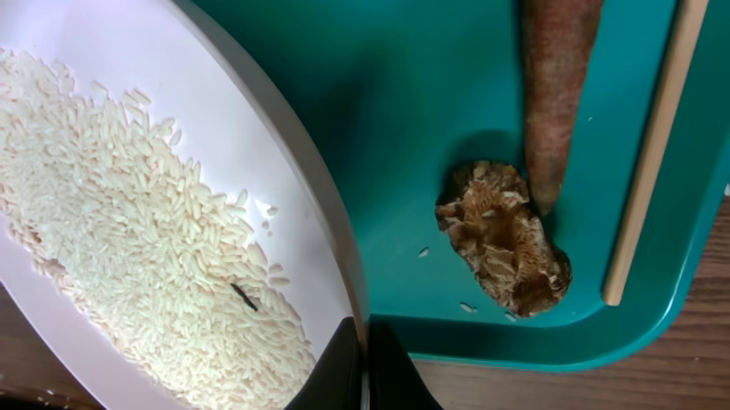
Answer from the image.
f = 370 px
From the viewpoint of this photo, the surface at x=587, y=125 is 139 mm away.
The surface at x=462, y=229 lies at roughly 150 mm from the camera.
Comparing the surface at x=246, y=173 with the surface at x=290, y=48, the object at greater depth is the surface at x=290, y=48.
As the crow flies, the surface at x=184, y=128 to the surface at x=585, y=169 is 145 mm.
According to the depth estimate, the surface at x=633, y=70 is 128 mm from the camera.
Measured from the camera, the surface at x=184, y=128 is 107 mm away.
